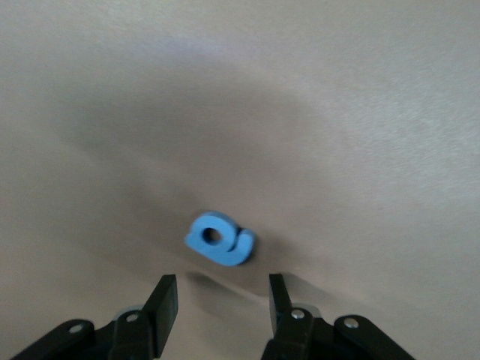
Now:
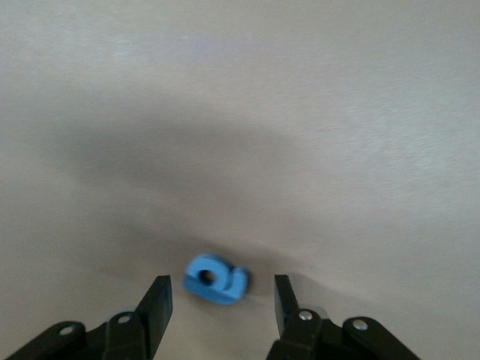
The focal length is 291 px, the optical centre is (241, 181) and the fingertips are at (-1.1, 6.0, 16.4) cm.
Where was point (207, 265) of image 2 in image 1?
[212, 223]
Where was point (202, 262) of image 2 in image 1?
[207, 220]
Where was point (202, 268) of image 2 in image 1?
[207, 226]
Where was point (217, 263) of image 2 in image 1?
[224, 222]
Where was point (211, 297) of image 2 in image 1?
[214, 256]
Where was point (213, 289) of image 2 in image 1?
[217, 249]
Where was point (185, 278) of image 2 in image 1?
[188, 234]
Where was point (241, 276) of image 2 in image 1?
[248, 238]
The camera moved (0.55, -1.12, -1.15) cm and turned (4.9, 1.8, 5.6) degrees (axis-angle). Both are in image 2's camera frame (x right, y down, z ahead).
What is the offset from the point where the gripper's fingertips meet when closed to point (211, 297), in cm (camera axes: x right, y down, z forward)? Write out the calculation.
Same point in image 1: (214, 256)
Lens distortion: small, but the parallax is too slight for a reliable depth
Depth by eye ≈ 15.8 cm
Right of the camera = (x − centre x) × depth ÷ focal length = (211 − 241) × 15.8 ÷ 291 = -1.6 cm
Down from the camera = (y − centre y) × depth ÷ focal length = (297 − 181) × 15.8 ÷ 291 = 6.3 cm
Offset = (right, down, depth) − fingertips = (-1.6, 6.3, 15.8) − (-1.1, 6.0, 16.4) = (-0.5, 0.3, -0.6) cm
Would the fingertips close on that exact spot? yes
